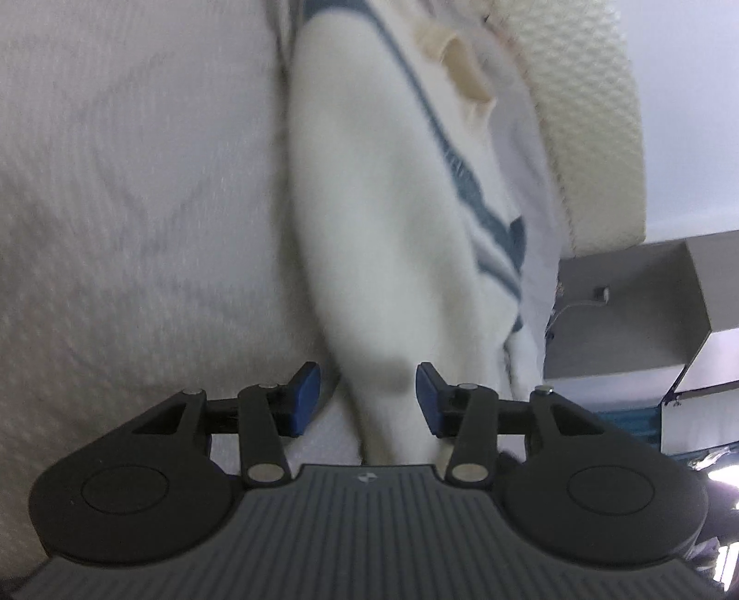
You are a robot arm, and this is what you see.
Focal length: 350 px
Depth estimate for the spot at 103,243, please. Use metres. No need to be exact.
0.11 metres

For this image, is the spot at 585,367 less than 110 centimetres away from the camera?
no

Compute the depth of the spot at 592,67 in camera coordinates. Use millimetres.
703 millimetres

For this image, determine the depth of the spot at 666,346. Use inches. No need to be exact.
48 inches

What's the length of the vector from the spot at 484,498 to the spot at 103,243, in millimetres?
146 millimetres

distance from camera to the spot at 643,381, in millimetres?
1345 millimetres

